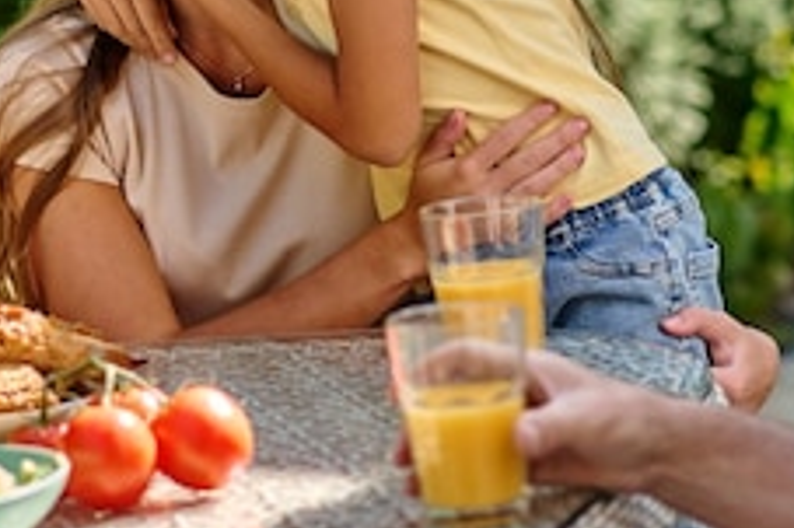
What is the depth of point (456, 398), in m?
2.22
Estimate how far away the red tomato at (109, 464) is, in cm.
232.0
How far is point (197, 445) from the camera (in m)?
2.36
